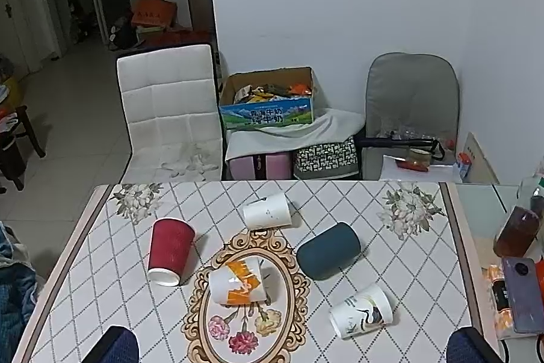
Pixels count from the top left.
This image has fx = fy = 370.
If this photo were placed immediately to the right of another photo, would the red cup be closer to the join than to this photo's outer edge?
yes
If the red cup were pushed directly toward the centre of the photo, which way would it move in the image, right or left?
right
